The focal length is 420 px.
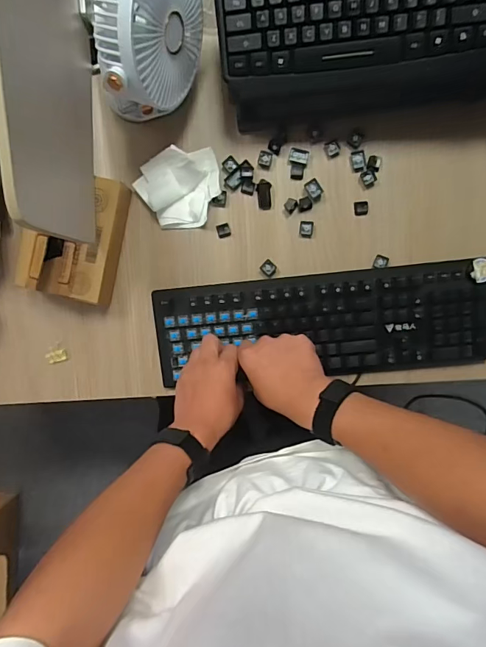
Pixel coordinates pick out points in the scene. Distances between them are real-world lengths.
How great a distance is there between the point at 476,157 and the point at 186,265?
42.3 centimetres

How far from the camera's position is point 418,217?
589 millimetres

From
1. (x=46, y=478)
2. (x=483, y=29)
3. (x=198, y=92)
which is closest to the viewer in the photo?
(x=483, y=29)

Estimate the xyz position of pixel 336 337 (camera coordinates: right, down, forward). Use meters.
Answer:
(0.125, 0.018, 0.567)

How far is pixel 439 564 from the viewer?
0.915ft

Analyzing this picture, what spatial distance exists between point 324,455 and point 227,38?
47.7 cm

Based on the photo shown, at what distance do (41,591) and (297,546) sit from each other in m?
0.18

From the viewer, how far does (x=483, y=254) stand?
58.4 centimetres

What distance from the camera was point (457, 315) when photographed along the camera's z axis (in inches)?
22.51

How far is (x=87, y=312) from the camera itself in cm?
61.3

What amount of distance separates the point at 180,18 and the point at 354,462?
51.4cm

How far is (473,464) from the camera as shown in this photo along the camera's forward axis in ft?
1.11

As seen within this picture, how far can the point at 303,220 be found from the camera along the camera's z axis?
58.8 cm

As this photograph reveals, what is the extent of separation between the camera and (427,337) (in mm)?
581

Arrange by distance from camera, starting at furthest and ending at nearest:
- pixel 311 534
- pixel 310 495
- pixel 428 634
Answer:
1. pixel 310 495
2. pixel 311 534
3. pixel 428 634

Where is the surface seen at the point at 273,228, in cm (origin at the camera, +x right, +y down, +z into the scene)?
(4.3, -13.3, 59.3)

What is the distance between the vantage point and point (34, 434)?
1.35 m

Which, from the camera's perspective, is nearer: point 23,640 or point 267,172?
point 23,640

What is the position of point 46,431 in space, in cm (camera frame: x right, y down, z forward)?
(-63.0, 34.5, 135.7)

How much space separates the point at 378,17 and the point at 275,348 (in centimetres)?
37.2

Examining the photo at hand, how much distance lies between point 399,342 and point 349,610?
0.39m

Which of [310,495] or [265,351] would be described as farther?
[265,351]

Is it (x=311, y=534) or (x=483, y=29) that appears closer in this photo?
(x=311, y=534)
